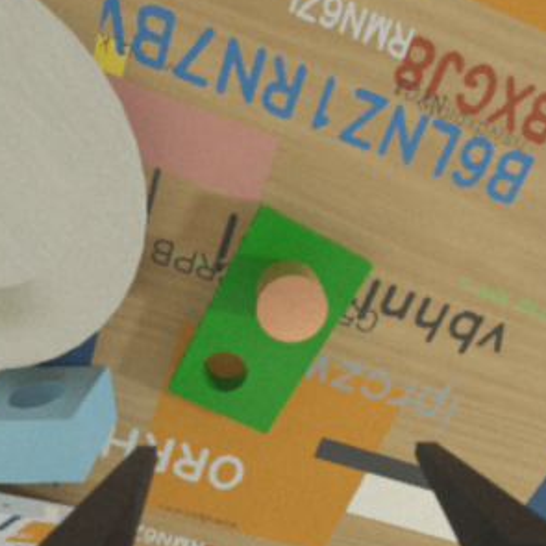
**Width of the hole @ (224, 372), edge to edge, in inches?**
1.0 inches

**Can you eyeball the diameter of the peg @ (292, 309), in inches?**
1.2 inches

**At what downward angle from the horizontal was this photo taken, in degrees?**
74°

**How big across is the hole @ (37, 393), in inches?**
1.0 inches

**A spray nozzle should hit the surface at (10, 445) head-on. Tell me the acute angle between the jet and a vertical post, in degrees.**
0°

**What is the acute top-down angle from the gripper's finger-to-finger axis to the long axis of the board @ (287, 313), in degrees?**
62°

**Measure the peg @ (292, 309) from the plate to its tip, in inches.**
1.1 inches

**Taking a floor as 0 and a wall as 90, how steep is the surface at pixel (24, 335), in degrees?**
28°

